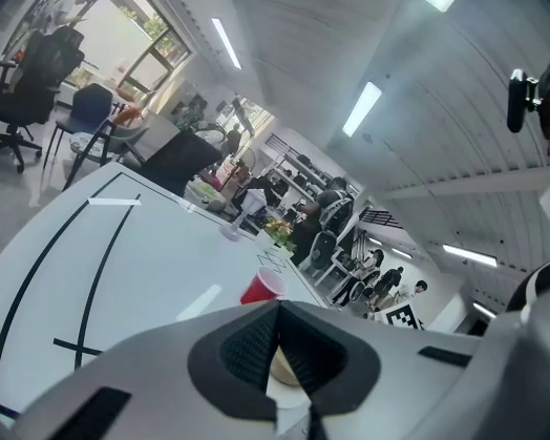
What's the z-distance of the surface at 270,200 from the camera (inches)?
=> I'd say 129.2 inches.
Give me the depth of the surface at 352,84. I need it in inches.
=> Roughly 64.5 inches.
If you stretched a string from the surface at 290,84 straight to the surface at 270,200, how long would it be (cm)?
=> Just about 229.5 centimetres.
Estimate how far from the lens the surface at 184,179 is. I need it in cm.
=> The camera is 105.1 centimetres from the surface at 184,179.
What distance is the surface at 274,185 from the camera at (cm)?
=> 335.0 centimetres.
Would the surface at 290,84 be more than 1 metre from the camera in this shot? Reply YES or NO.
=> YES
